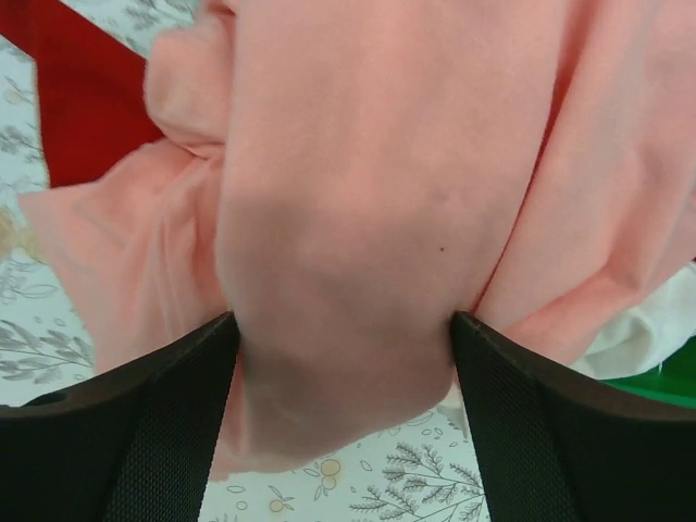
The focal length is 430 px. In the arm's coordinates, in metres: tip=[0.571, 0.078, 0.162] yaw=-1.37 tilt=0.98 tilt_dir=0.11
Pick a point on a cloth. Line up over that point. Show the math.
Cloth: at (371, 169)
Going straight down, the gripper lands at: (344, 320)
Offset right in the picture ≈ 0.004 m
Offset up in the picture ≈ 0.045 m
Picture right, in the arm's axes = (cos(yaw), sin(yaw)) = (cos(-1.37), sin(-1.37)) = (0.199, -0.980)
Picture up, in the arm's axes = (-sin(yaw), cos(yaw)) = (0.980, 0.199)
Move = offset right × picture right + offset up × picture up = 0.004 × (0.199, -0.980) + 0.045 × (0.980, 0.199) = (0.045, 0.005) m
New position = tip + move = (0.571, 0.078) + (0.045, 0.005) = (0.616, 0.083) m
Distance to move = √(0.045² + 0.005²) = 0.045 m
Already lined up (within 0.02 m)? 0.045 ≥ 0.02, so no
